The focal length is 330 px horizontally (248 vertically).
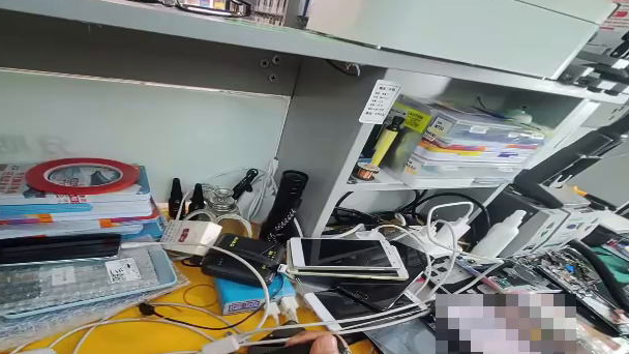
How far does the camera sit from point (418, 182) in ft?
1.511

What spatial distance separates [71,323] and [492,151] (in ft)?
1.888

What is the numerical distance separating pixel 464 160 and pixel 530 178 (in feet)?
0.794

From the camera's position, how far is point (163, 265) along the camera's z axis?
36.9 centimetres

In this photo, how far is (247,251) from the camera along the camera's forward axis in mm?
380

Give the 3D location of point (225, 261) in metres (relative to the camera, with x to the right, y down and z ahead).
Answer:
(-0.104, 0.129, 0.360)

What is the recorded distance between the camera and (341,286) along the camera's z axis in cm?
39.6

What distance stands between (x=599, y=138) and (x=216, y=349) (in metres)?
0.671

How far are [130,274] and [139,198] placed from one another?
12.7 centimetres

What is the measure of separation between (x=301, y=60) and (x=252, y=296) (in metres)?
0.399

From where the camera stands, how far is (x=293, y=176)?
1.394 ft

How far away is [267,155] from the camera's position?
1.791 feet

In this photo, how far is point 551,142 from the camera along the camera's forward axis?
54.3cm

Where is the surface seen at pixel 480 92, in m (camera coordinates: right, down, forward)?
(0.237, -0.154, 0.554)

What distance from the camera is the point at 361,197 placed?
59.6 cm

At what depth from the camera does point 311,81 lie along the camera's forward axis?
1.567 ft

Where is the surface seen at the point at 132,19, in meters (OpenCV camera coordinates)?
(-0.117, -0.129, 0.235)

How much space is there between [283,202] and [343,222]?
0.680 feet
